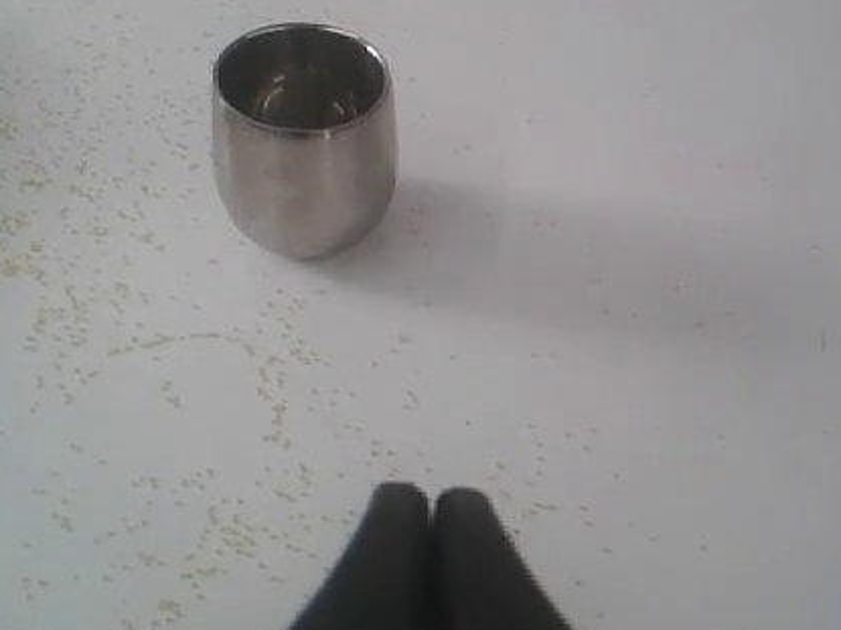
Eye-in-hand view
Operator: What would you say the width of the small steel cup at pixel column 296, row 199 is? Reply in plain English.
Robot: I'd estimate 7.0 cm.
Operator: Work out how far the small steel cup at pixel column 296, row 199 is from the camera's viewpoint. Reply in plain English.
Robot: Depth: 38.1 cm.
